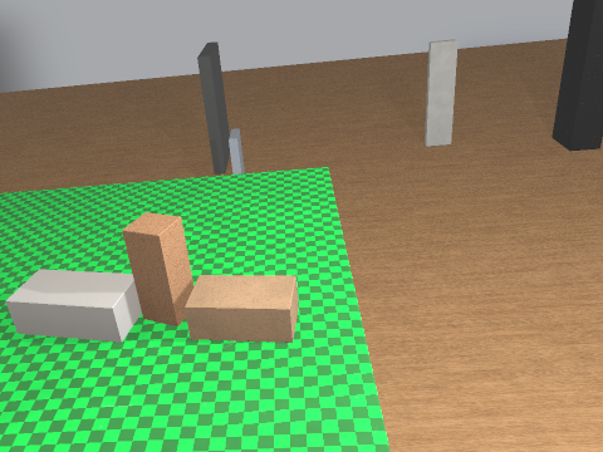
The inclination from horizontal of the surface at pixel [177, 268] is 90°.
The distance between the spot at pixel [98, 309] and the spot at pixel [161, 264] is 83 mm.
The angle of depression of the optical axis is 28°.
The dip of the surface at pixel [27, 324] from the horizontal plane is 90°.
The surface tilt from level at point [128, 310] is 90°.
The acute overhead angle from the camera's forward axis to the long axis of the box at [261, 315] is 83°.
